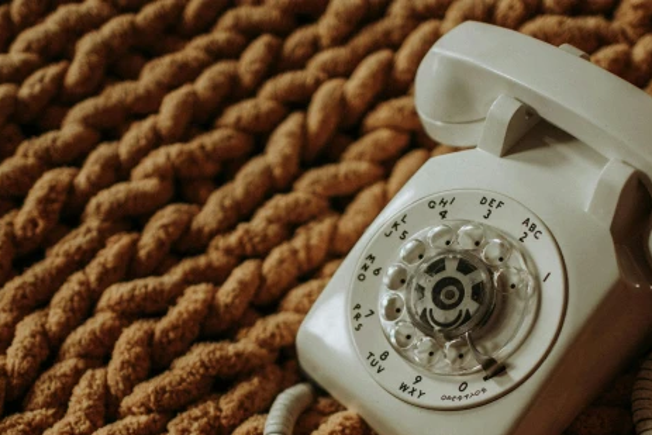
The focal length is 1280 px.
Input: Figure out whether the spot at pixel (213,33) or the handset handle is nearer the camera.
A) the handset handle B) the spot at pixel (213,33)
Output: A
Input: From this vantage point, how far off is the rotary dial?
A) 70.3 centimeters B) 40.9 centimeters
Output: A
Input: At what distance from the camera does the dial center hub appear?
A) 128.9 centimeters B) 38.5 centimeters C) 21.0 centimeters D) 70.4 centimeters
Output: D
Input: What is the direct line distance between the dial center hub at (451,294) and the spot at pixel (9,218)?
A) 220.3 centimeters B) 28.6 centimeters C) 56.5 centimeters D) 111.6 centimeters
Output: B
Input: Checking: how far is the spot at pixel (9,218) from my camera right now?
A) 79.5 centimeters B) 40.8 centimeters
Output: A
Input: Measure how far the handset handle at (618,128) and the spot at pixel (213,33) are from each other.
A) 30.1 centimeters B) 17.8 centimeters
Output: A
